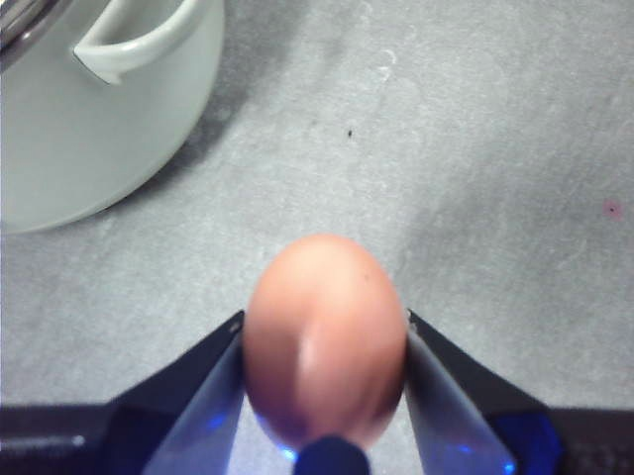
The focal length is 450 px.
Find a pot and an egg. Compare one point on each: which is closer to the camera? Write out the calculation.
Pot: at (109, 79), depth ~ 19.0 cm
Egg: at (324, 331), depth ~ 10.7 cm
Compare the depths: 10.7 < 19.0
Closer to the camera: egg
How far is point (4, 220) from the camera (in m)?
0.23
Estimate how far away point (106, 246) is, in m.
0.28
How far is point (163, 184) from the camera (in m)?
0.29
